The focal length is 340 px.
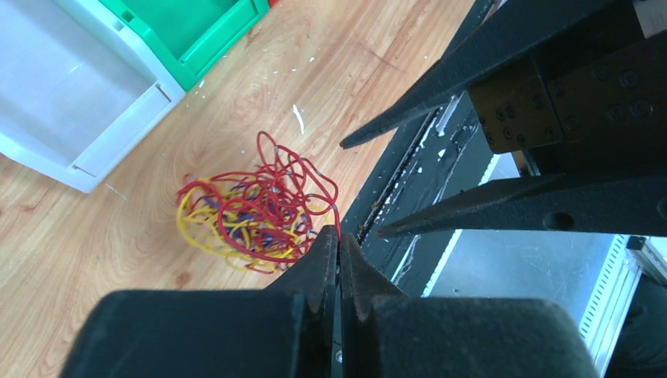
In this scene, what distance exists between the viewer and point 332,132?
0.404 meters

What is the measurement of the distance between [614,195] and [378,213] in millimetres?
328

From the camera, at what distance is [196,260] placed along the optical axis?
34.5cm

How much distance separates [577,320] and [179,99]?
0.713 meters

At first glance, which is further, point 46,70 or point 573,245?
point 573,245

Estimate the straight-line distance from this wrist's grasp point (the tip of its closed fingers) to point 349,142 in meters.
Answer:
0.045

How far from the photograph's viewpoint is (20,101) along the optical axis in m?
0.284

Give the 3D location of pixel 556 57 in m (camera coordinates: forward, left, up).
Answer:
(0.133, -0.086, 0.053)

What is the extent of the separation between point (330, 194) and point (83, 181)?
0.776 ft

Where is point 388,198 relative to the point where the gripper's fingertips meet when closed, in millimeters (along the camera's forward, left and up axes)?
(290, -63, 11)

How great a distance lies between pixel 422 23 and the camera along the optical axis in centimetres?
45.4

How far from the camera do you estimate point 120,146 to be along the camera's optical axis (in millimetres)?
284

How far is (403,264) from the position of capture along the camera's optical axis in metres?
0.444

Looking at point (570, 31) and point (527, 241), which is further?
point (527, 241)

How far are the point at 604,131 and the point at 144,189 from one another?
13.76 inches

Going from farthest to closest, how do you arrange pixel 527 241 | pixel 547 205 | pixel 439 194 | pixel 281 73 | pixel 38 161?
1. pixel 527 241
2. pixel 439 194
3. pixel 281 73
4. pixel 38 161
5. pixel 547 205

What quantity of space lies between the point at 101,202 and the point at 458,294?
1.465ft

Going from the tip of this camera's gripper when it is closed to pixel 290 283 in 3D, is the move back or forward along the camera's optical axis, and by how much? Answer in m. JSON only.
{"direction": "back", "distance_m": 0.065}

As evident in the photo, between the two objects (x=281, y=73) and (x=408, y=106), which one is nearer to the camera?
(x=408, y=106)

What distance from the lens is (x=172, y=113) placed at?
1.092ft

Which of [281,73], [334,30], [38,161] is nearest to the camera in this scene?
[38,161]

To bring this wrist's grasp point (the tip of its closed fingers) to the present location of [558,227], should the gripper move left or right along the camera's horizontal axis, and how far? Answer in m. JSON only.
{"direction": "right", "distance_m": 0.083}

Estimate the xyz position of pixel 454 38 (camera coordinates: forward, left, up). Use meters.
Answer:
(0.479, -0.163, 0.218)

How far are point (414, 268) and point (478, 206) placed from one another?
32.6 centimetres

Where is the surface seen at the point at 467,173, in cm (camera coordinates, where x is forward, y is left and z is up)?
(48.6, -18.3, 2.7)

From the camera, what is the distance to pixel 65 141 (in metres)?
0.297

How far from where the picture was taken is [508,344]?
0.032m
